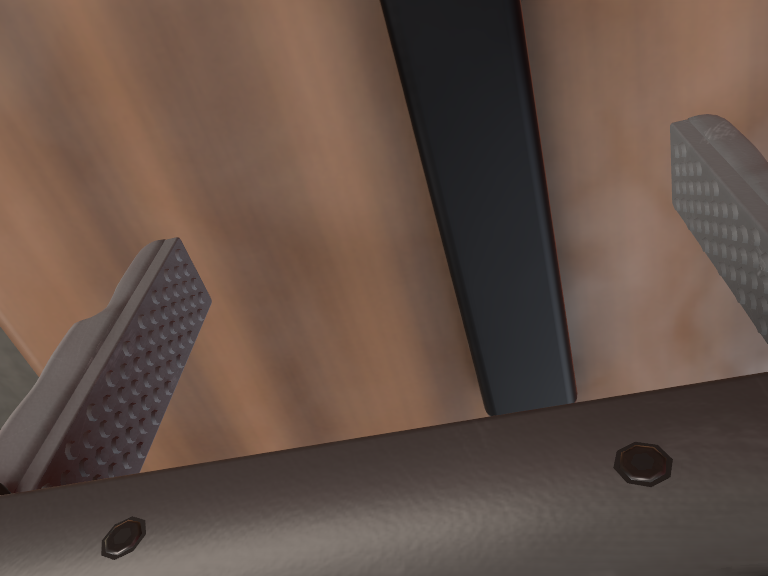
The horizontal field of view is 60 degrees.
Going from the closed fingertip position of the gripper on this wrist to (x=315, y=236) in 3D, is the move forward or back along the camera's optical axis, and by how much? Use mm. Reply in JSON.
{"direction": "forward", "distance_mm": 39}

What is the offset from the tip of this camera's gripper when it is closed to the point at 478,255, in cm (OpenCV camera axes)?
(1.8, 0.7, 2.6)

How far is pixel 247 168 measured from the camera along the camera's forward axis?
17.9 centimetres

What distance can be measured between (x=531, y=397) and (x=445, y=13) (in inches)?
4.66

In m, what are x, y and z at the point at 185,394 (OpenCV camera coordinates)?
(-0.069, 0.037, 0.230)

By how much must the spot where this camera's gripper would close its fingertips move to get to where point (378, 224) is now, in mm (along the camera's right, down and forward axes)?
(-9, -2, 36)

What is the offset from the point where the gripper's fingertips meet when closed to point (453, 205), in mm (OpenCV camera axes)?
(10, -6, 18)

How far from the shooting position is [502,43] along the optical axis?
0.479 ft

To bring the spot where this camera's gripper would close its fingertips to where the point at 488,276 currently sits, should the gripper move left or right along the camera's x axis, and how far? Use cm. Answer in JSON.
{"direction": "right", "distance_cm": 2.1}

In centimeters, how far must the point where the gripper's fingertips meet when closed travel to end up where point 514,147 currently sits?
3.1

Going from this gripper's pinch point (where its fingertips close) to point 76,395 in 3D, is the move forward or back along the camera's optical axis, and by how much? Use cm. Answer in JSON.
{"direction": "back", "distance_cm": 3.9}

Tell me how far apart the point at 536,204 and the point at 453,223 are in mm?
22

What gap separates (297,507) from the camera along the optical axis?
0.208 ft

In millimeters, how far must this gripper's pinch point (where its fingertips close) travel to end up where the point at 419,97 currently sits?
29

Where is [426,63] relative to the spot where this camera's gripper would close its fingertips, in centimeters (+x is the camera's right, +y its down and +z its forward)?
(0.2, -3.5, -0.3)

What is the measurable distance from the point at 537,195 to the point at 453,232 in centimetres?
2.3

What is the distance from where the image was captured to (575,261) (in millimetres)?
192

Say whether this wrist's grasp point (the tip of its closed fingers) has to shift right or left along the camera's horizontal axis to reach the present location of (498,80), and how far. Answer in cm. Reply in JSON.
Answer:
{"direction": "right", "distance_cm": 1.8}

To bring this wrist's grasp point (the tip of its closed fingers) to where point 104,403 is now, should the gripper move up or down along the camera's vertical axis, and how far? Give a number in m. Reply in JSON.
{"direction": "down", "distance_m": 0.036}

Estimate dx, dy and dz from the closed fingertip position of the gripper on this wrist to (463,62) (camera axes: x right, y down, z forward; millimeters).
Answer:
(10, -35, -3)
